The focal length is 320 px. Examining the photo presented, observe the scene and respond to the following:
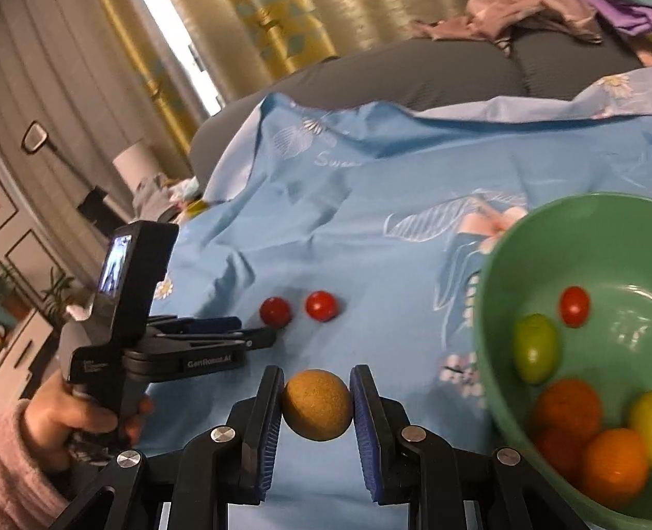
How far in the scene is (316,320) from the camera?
28.0 cm

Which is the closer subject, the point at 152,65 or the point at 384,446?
the point at 384,446

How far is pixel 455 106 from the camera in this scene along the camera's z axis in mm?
463

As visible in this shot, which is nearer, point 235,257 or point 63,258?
point 235,257

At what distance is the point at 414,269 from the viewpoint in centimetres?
28.8

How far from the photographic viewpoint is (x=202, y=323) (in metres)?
0.277

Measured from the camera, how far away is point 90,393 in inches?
6.13

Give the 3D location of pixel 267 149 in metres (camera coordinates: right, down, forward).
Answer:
(-0.114, -0.233, 0.602)

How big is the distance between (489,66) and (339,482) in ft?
2.043

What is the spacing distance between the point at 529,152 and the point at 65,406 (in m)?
0.574

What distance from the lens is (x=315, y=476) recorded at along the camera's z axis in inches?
6.72

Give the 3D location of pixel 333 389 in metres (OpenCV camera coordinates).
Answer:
(0.003, 0.042, 0.103)

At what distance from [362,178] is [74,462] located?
51.3 centimetres

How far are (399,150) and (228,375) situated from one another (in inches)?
18.03

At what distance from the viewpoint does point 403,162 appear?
0.497 metres

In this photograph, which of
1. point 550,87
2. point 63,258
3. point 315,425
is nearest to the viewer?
point 315,425

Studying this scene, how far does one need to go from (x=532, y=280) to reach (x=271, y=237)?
0.305 m

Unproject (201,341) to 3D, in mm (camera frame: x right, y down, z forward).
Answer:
(-84, 50, 198)

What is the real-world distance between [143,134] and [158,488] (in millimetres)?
1487

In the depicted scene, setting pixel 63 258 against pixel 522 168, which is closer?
pixel 522 168

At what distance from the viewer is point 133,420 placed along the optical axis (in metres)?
0.183

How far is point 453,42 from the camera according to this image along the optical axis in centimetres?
44.8

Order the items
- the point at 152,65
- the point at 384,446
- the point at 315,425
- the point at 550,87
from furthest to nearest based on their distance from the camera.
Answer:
the point at 152,65, the point at 550,87, the point at 315,425, the point at 384,446
